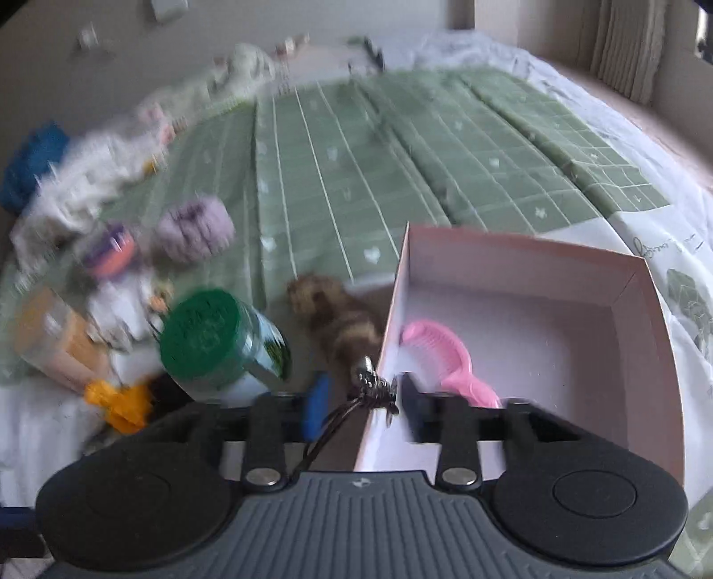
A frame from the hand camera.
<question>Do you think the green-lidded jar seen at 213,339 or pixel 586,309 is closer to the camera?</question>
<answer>green-lidded jar seen at 213,339</answer>
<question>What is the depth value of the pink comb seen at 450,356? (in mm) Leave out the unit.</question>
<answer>226</answer>
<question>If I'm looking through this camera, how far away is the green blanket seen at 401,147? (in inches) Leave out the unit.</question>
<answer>15.2</answer>
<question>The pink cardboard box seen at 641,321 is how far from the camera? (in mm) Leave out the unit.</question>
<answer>181</answer>
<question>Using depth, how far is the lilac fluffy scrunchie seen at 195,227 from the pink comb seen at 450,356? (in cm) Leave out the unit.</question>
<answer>25.2</answer>
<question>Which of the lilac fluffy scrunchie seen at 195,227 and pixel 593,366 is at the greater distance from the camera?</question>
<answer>lilac fluffy scrunchie seen at 195,227</answer>
